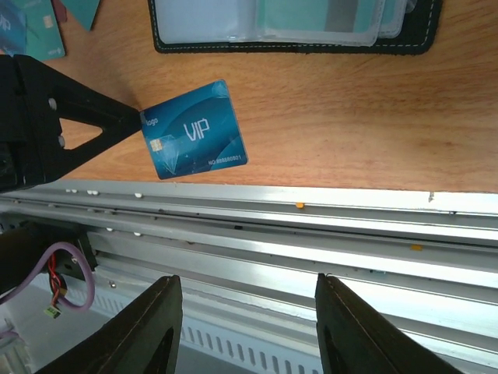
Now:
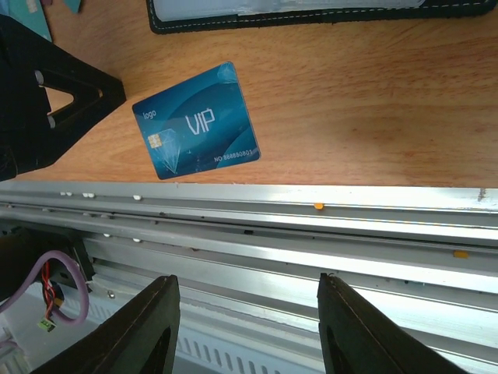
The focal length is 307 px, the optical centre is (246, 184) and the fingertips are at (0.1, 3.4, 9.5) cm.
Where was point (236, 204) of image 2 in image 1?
[227, 202]
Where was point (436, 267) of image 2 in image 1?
[396, 258]
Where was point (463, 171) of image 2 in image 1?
[411, 177]
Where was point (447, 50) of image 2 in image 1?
[396, 79]
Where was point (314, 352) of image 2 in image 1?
[294, 334]
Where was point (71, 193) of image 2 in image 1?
[76, 190]
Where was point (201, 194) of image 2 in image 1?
[196, 193]
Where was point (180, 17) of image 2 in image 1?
[180, 41]
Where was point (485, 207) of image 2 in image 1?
[435, 208]
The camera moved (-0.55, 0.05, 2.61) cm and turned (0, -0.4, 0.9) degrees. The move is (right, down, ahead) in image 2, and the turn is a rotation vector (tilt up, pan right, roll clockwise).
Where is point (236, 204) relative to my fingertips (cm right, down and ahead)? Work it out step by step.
In image 1: (227, 202)
Lens distortion: small
Corrected for the turn = (227, 202) rotated by (0, 0.4, -0.9) degrees = (229, 202)
Parallax in x = 229 - 236 = -7 px, too small to triangulate
Estimated depth ≈ 21.3 cm
Right of the camera = (x - centre x) * depth / focal length = (236 - 246) * 21.3 / 307 = -0.7 cm
Down from the camera = (y - centre y) * depth / focal length = (204 - 184) * 21.3 / 307 = 1.4 cm
Offset = (right, down, depth) - fingertips = (-0.7, 1.4, 21.3) - (0.1, 3.4, 9.5) = (-0.8, -2.0, 11.8) cm
Between the fingers? no
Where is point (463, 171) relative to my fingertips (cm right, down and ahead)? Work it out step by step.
In image 1: (411, 177)
Lens distortion: small
Corrected for the turn = (411, 177) rotated by (0, 0.4, -0.9) degrees = (414, 174)
Parallax in x = 414 - 463 = -49 px
Pixels from centre = 414 - 246 = 168 px
Depth = (focal length * move right - pixels from centre * move ahead) / parallax = (307 * (-0.55) - 168 * 2.61) / (-49) = (-168.85 - 438.48) / (-49) = -607.33 / (-49) = 12.4 cm
Right of the camera ≈ 8.9 cm
Down from the camera ≈ -0.6 cm
Offset = (right, down, depth) - fingertips = (8.9, -0.6, 12.4) - (0.1, 3.4, 9.5) = (8.8, -4.0, 2.9) cm
Between the fingers? no
